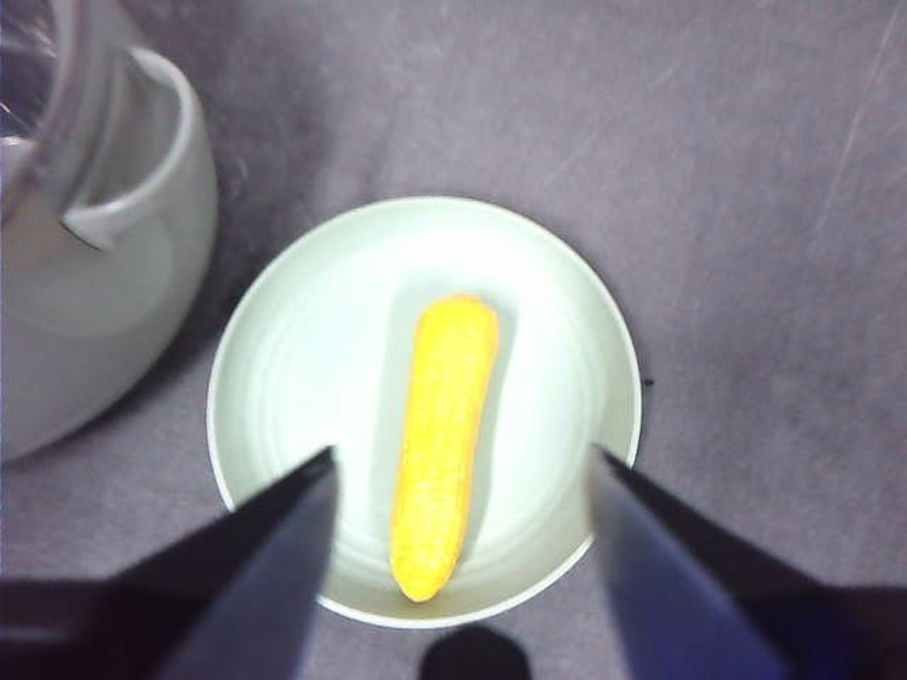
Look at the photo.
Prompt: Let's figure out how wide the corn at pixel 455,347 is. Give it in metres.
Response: 0.032 m, roughly.

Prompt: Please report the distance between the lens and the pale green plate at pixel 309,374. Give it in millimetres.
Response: Looks like 323 mm.

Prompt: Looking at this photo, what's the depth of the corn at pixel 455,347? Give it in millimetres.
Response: 285 mm.

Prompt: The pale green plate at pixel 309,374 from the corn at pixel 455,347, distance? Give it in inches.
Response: Straight line: 3.3 in.

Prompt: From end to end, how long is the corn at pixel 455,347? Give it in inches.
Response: 5.3 in.

